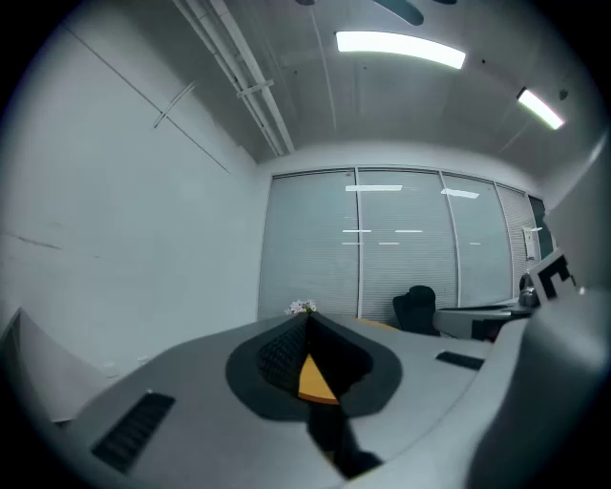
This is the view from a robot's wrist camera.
Judging by eye, point (312, 278) is 1.42 m from the camera.
Point (176, 190) appears at a camera distance of 0.79 m.
The camera is separated from point (326, 196) by 1.56 m.
Between point (411, 265) and point (192, 137), the nearer to the camera turns out to be point (192, 137).
Going straight from point (411, 265) to point (192, 137) covers 2.31 m.
